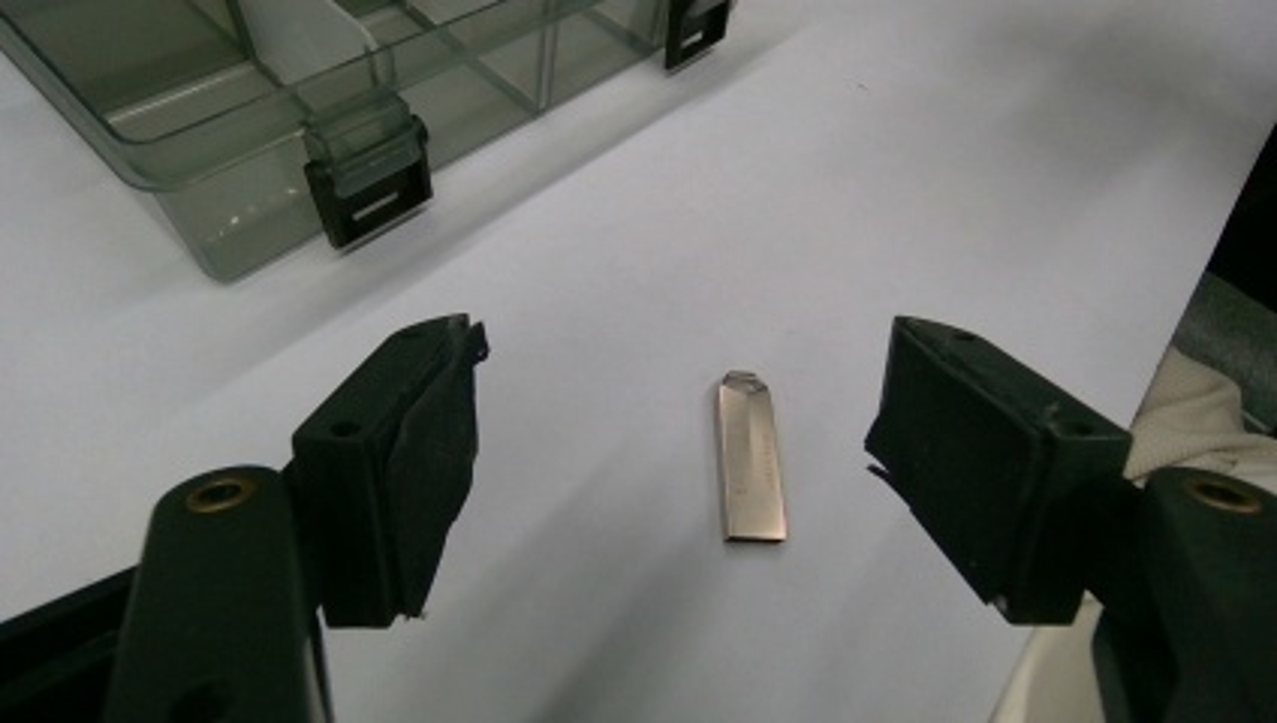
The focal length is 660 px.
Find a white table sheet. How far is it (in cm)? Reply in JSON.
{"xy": [844, 182], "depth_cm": 19.9}
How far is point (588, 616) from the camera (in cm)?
12.3
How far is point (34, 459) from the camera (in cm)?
12.0
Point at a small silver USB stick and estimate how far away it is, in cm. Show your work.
Location: (751, 459)
Opposite edges: (717, 458), (777, 455)
Apparent span = √((777 - 717)² + (458 - 455)²) = 60 px
Real span ≈ 1.4 cm
Distance from the camera = focal length × real span / apparent span = 660 × 1.4 / 60 = 15.4 cm
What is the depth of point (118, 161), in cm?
11.2
